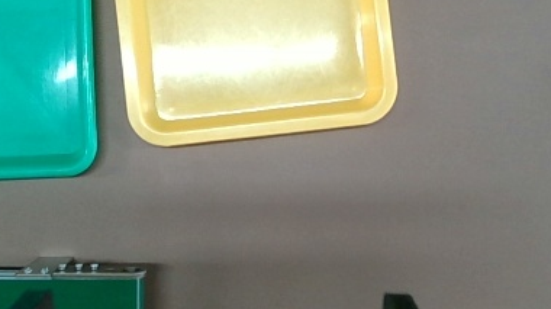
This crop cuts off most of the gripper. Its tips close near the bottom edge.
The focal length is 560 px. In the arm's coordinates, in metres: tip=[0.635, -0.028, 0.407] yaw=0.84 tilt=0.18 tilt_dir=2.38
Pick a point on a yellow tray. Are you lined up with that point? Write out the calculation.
Yellow tray: at (254, 31)
Going straight down, the gripper lands at: (244, 185)
Error right in the image ~ 0.013 m
Error up in the image ~ 0.157 m
Image right, in the arm's axes = (cos(yaw), sin(yaw)) = (cos(0.84), sin(0.84)) = (0.667, 0.745)
Image up, in the arm's axes = (-sin(yaw), cos(yaw)) = (-0.745, 0.667)
Move = error right * image right + error up * image up = 0.013 * (0.667, 0.745) + 0.157 * (-0.745, 0.667) = (-0.108, 0.114) m
Target = tip + move = (0.635, -0.028) + (-0.108, 0.114) = (0.527, 0.086) m
Distance to move = sqrt((-0.108)**2 + 0.114**2) = 0.157 m
Lined up (within 0.02 m)? 0.157 >= 0.02, so no
